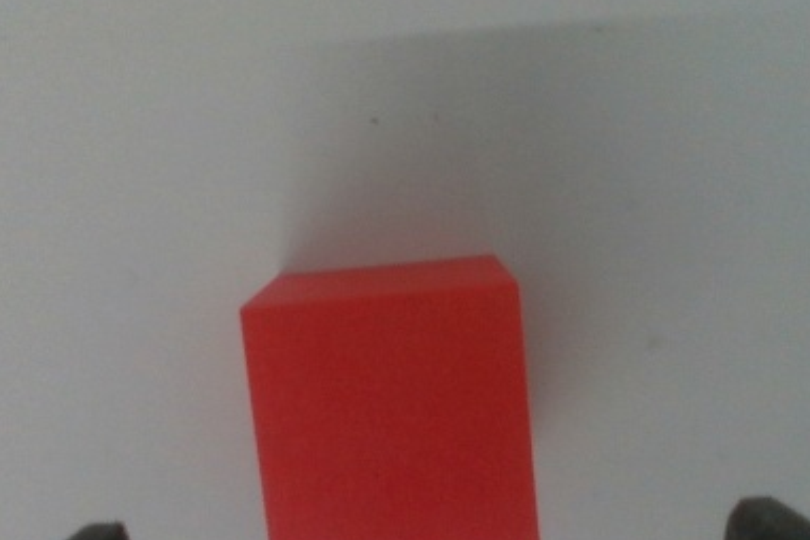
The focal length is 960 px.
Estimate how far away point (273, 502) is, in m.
0.167
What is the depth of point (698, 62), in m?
0.208
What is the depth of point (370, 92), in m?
0.211
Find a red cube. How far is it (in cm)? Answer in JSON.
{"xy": [385, 347], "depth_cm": 16.3}
